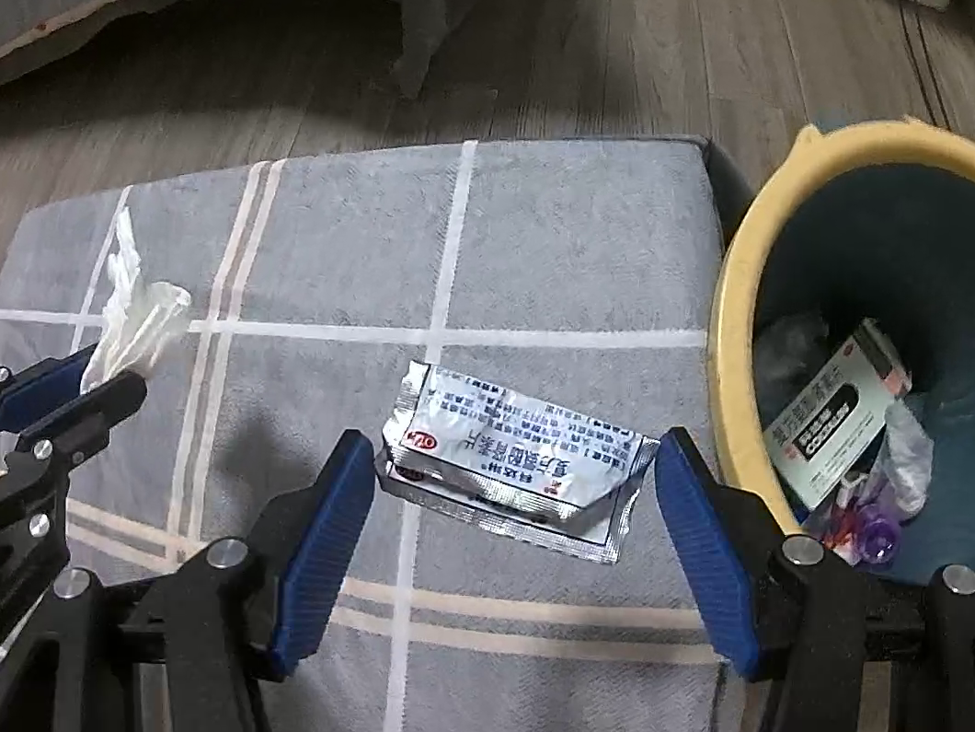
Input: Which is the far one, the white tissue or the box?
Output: box
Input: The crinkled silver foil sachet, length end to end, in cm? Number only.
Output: 5.7
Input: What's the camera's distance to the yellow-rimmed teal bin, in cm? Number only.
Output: 34.2
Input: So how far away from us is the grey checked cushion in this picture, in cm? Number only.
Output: 28.0
